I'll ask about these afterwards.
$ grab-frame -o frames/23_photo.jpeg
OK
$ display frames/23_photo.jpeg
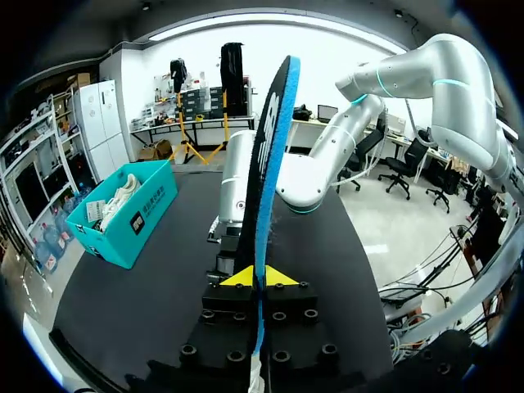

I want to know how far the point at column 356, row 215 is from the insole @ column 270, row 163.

200.6 centimetres.

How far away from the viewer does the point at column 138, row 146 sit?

273.1 centimetres.

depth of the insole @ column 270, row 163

8.0 centimetres.

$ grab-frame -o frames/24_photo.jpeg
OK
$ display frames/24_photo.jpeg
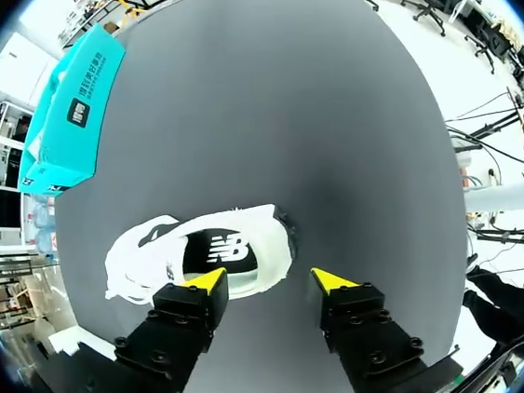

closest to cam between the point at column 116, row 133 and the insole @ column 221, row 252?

The insole @ column 221, row 252.

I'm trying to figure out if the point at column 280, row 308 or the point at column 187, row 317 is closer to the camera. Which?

The point at column 187, row 317.

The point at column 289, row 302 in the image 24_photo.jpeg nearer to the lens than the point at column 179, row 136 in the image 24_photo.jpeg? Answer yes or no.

Yes.

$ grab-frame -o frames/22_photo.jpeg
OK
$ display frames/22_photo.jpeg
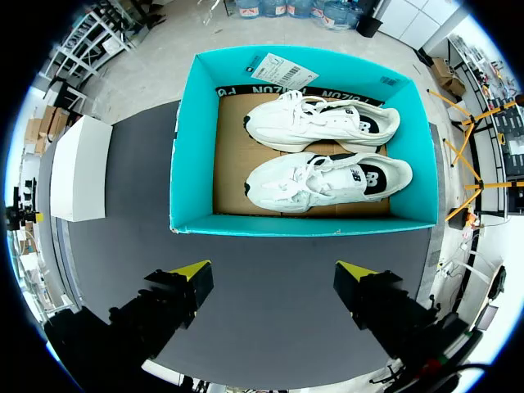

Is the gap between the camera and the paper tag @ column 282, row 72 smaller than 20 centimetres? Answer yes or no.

No.

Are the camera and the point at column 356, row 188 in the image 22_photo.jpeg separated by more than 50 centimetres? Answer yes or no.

No.

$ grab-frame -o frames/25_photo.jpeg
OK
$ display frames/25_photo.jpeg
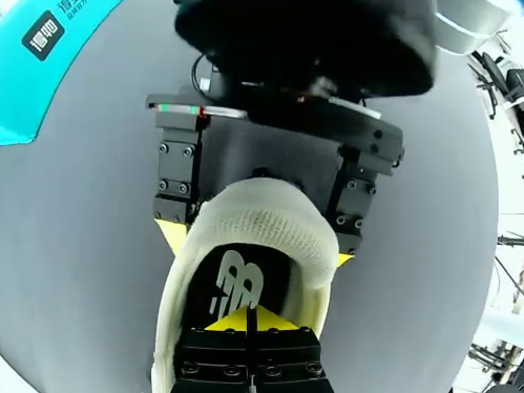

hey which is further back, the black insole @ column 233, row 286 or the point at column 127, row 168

The point at column 127, row 168.

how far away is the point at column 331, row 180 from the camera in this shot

18.3 centimetres.

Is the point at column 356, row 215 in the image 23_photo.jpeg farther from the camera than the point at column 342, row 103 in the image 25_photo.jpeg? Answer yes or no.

Yes.

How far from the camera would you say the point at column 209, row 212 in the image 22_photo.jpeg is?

31.1 centimetres.

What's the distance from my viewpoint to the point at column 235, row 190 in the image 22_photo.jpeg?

33.7 centimetres.

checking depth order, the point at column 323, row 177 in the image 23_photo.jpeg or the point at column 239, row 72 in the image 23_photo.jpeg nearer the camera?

The point at column 323, row 177 in the image 23_photo.jpeg.

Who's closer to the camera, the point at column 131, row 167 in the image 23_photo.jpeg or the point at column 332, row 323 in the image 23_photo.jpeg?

The point at column 332, row 323 in the image 23_photo.jpeg.

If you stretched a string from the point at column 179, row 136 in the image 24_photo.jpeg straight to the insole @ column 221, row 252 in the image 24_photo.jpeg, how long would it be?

18.9 centimetres.

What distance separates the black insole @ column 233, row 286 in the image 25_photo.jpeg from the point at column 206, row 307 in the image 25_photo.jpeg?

2.1 centimetres.

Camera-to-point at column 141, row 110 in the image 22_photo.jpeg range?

33.9 centimetres.

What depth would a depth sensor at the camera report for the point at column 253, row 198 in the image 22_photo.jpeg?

28.9 centimetres.

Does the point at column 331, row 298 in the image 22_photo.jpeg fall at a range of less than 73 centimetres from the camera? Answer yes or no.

Yes.

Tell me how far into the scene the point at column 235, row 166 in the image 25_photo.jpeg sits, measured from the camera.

17.7 centimetres.

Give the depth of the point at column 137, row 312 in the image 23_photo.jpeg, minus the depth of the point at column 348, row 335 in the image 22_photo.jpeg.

-7.2 centimetres.

